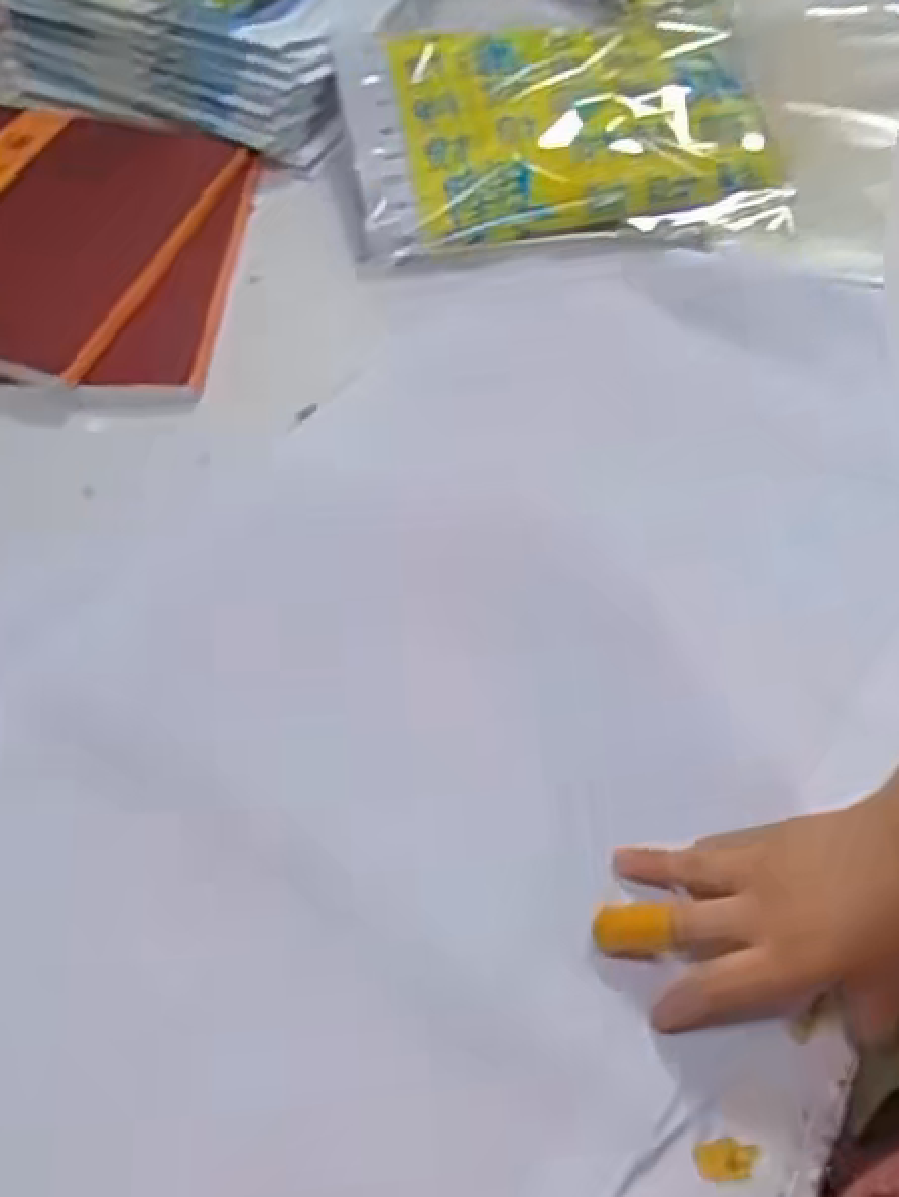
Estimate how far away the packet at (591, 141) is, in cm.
95.2
